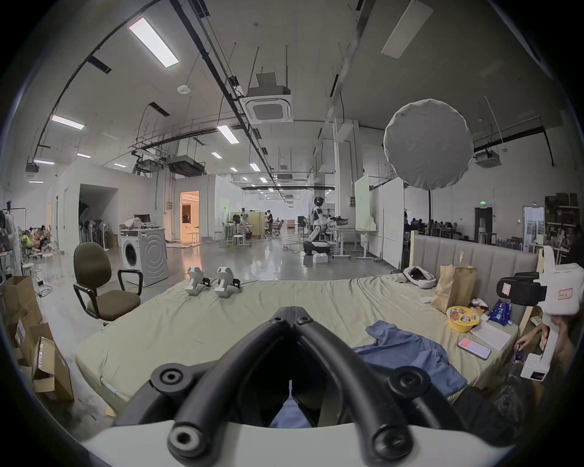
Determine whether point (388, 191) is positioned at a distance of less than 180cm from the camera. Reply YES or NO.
NO.

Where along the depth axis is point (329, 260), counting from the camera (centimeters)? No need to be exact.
402cm.

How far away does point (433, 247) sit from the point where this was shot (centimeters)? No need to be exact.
102cm.

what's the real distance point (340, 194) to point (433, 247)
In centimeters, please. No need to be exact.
535cm.

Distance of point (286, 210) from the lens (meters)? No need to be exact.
7.60m.

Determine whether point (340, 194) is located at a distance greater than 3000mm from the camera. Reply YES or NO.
YES.

